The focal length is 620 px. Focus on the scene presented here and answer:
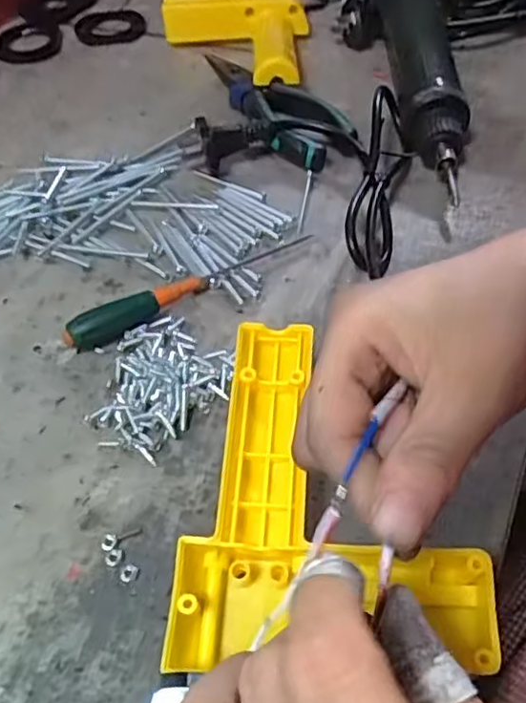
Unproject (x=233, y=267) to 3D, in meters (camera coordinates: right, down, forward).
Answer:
(-0.016, -0.046, 0.359)

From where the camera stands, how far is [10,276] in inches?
14.69

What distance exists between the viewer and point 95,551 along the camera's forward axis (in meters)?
0.262

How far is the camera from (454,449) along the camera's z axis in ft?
0.558

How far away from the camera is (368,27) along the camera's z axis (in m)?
0.509

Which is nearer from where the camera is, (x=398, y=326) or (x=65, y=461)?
(x=398, y=326)

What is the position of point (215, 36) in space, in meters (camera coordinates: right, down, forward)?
(-0.036, -0.248, 0.520)

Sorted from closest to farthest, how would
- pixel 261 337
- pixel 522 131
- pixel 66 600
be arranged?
pixel 66 600 < pixel 261 337 < pixel 522 131

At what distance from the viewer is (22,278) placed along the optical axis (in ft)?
1.222

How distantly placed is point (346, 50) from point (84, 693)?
488 millimetres

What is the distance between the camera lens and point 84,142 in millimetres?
455

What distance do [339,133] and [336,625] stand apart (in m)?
0.353

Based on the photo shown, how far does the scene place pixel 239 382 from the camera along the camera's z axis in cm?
26.4

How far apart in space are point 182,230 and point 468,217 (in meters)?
0.174

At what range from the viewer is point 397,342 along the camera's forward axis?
18.9cm

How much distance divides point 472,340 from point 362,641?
9.6 cm

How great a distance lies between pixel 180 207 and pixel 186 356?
0.389 ft

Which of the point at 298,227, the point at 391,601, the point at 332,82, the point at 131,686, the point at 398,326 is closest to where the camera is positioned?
the point at 391,601

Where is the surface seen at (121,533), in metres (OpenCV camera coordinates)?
(-0.060, 0.079, 0.266)

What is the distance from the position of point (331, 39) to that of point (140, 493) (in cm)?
40.6

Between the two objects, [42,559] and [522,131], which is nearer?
[42,559]

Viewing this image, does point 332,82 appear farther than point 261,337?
Yes

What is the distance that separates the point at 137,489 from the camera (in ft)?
0.916
